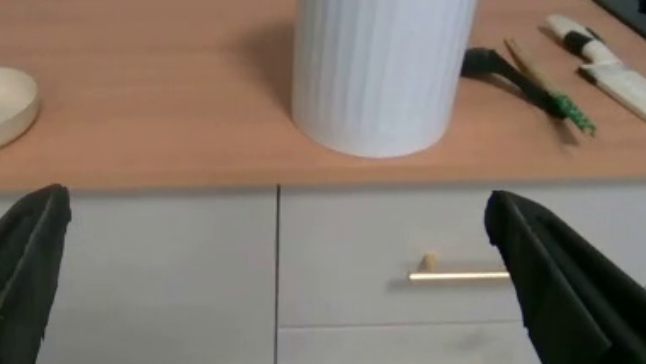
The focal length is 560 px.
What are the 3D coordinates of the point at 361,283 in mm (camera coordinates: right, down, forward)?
(37, 103, 572)

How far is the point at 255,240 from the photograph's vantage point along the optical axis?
0.514 meters

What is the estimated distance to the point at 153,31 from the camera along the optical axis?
24.51 inches

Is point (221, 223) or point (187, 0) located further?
point (187, 0)

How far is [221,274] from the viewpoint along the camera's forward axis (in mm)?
540

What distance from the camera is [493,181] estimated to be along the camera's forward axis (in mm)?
492

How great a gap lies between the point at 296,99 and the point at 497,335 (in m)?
0.375

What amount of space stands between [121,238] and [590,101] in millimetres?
461

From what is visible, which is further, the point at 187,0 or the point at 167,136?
the point at 187,0

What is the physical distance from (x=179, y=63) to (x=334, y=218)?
22.6 cm

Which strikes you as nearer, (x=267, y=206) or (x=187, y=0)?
(x=267, y=206)

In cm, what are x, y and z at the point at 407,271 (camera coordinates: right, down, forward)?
(8.2, 8.9, 56.7)

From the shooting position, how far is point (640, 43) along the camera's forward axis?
0.685 meters

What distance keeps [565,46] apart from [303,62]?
347 mm

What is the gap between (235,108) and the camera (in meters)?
0.506

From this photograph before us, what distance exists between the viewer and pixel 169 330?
23.33 inches

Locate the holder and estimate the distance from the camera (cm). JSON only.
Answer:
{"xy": [388, 24], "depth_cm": 40.0}

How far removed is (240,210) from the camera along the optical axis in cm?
48.5
